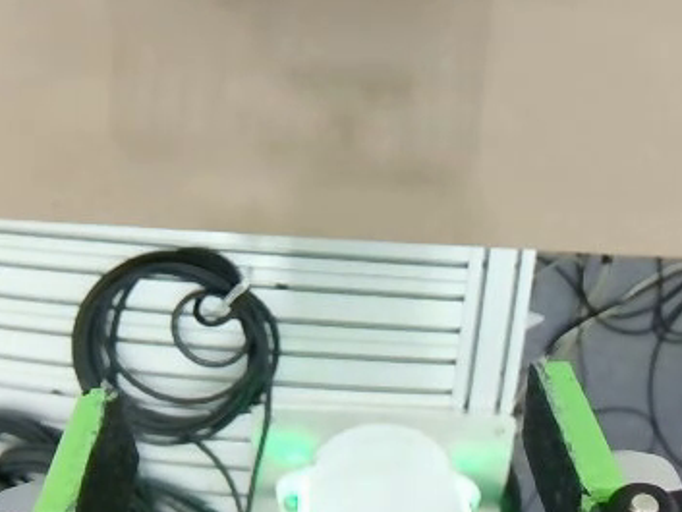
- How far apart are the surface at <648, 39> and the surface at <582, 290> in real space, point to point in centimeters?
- 104.7 centimetres
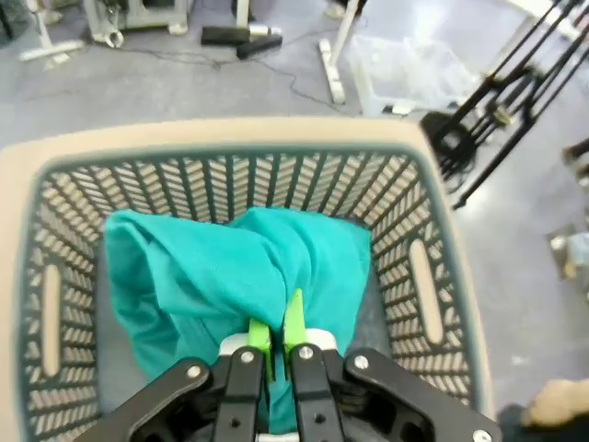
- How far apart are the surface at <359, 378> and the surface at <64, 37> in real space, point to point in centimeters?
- 251.4 centimetres
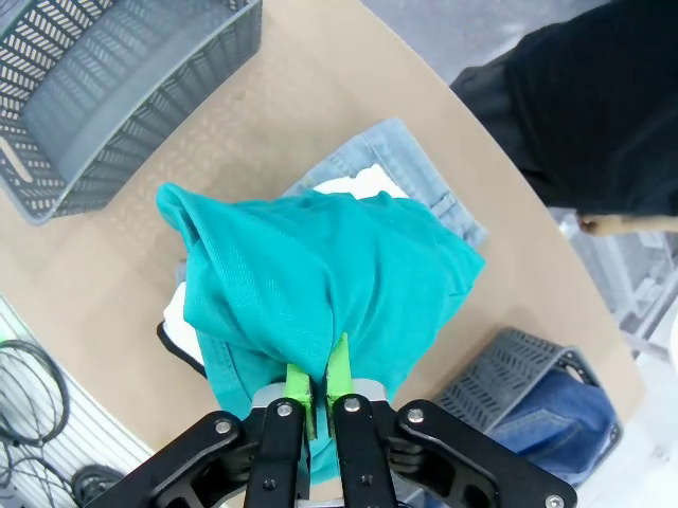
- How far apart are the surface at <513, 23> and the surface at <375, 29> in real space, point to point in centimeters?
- 138.0 centimetres
